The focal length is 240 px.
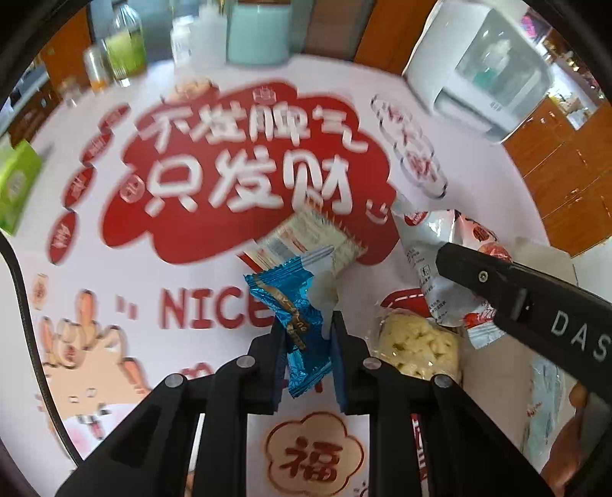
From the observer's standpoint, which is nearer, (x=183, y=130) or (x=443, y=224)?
(x=443, y=224)

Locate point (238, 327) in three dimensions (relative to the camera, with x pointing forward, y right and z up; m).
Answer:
(0.163, -0.048, -0.050)

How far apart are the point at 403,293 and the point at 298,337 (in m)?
0.13

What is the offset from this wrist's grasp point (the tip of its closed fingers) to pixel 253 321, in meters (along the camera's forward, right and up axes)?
(0.036, -0.037, -0.011)

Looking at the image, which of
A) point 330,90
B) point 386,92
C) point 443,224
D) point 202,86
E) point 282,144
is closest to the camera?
point 443,224

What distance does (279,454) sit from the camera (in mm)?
132

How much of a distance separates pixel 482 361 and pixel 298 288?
0.19 meters

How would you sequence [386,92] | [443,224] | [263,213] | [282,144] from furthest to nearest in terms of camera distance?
[386,92]
[282,144]
[263,213]
[443,224]

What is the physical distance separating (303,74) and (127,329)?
42.1 cm

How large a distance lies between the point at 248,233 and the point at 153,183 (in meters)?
0.12

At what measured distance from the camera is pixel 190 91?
24.8cm

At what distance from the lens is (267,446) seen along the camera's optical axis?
13.3 centimetres

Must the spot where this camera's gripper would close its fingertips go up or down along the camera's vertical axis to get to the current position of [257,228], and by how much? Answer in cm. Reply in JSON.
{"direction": "up", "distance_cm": 6.1}

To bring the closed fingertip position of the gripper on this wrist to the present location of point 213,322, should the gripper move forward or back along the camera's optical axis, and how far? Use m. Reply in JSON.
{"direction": "forward", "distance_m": 0.030}

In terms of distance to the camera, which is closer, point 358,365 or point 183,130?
point 358,365

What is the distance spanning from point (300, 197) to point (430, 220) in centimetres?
12.3

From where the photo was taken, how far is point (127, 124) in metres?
0.21

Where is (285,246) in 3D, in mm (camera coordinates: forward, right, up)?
(180, -14, 10)

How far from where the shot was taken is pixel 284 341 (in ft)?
0.31

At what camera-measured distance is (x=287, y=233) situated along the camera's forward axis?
184mm

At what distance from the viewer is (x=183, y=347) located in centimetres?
14.9

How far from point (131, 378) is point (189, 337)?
6.6 centimetres

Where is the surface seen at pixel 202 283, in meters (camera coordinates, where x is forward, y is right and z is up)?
(0.168, -0.078, -0.019)

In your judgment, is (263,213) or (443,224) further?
(263,213)

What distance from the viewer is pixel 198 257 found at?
17.4 cm

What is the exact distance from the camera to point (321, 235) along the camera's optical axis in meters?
0.19

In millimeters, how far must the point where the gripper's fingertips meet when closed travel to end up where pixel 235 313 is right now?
62
